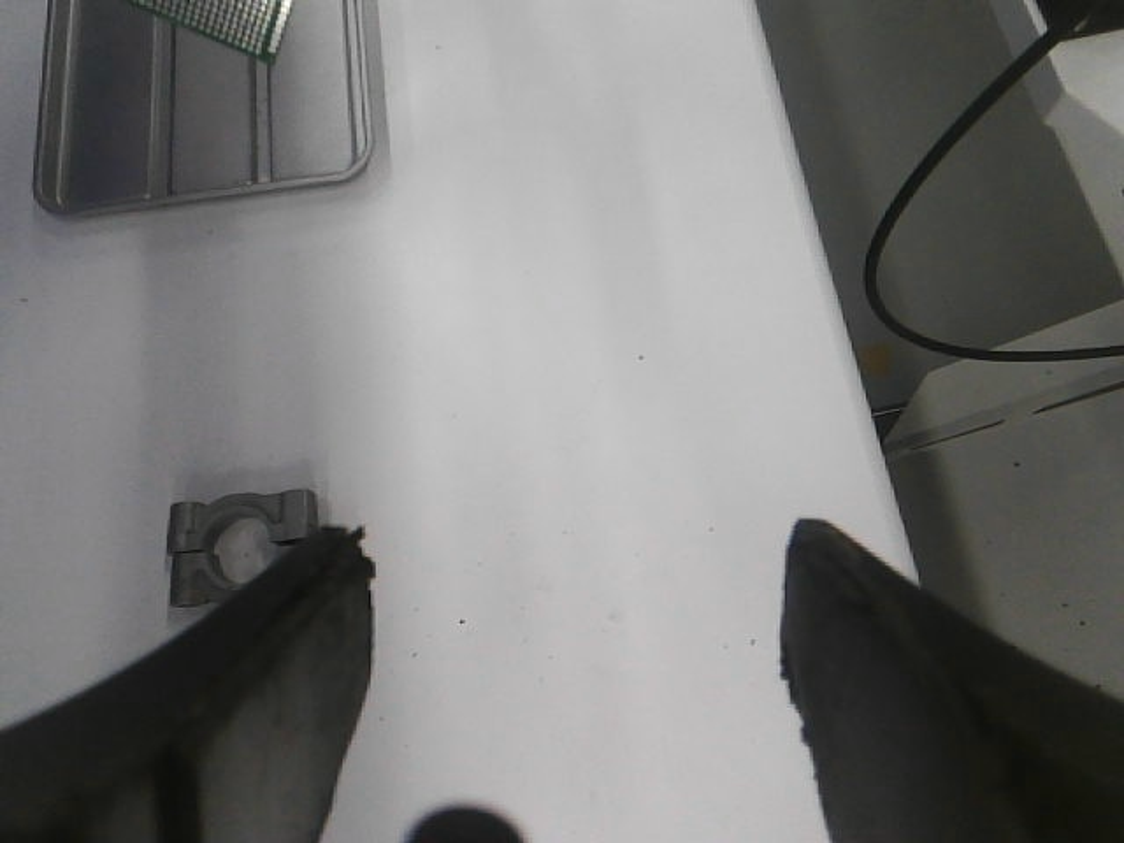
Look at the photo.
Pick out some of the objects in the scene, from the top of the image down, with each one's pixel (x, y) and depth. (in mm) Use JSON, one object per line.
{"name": "gray plastic tray", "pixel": [139, 109], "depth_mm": 390}
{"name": "gray metal clamp", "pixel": [197, 576], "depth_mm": 311}

